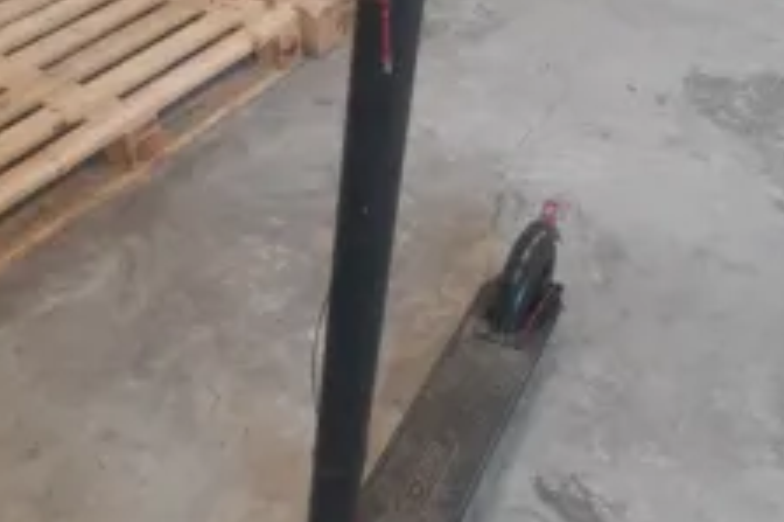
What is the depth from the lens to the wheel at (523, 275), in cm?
174.6
